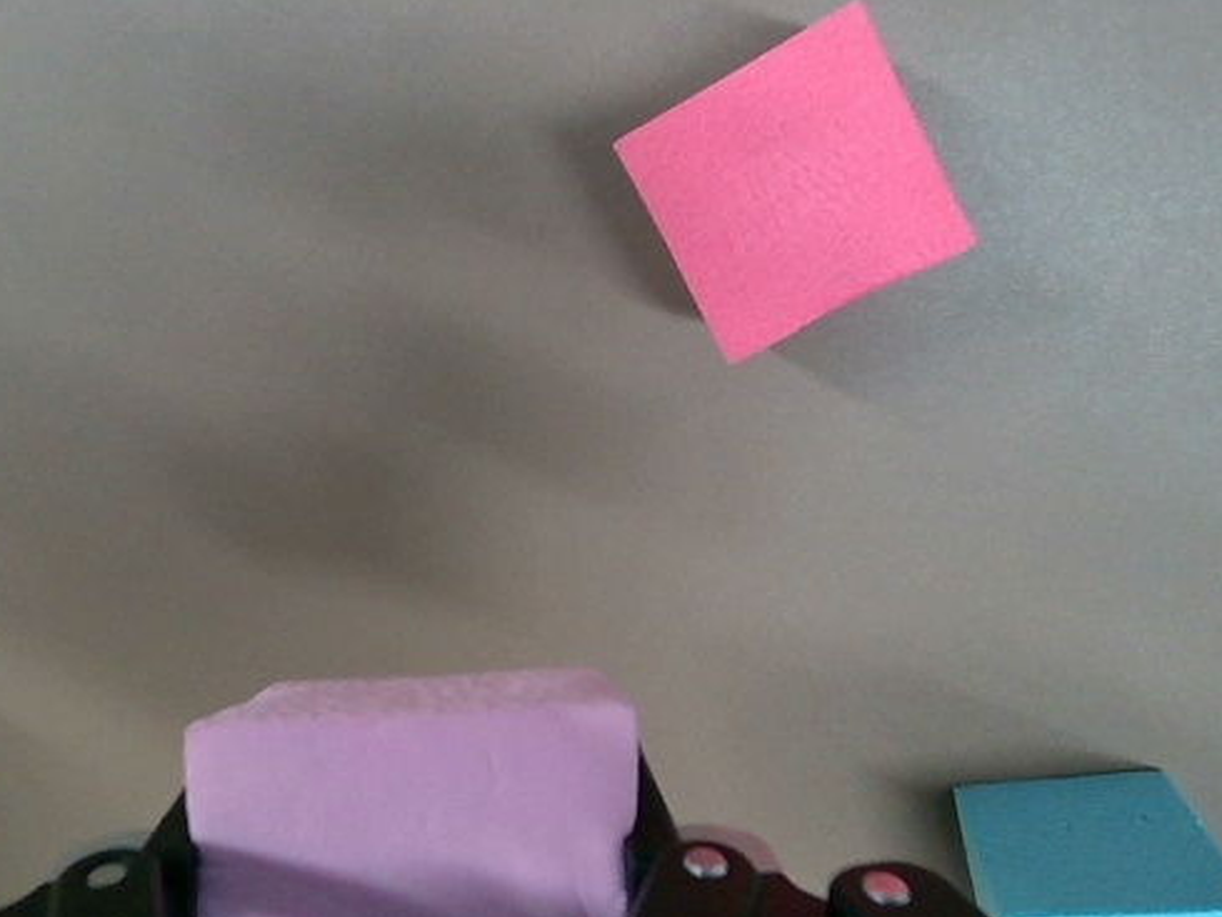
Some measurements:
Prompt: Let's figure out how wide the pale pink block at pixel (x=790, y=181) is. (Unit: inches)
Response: 2.3

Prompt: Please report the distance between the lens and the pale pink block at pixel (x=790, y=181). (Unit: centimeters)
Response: 21.5

